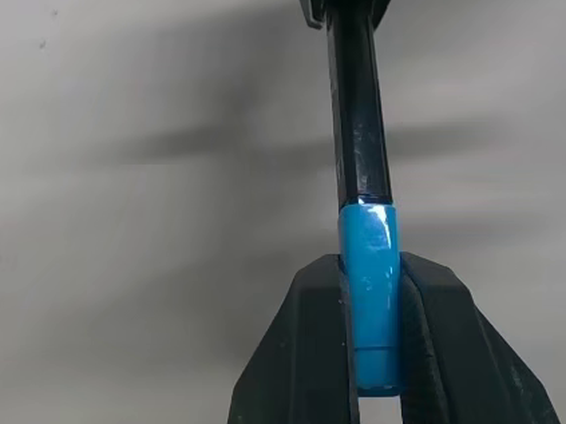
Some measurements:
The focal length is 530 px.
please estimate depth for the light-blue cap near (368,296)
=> 3.5 inches
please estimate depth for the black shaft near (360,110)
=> 4.2 inches
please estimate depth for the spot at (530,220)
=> 5.7 inches
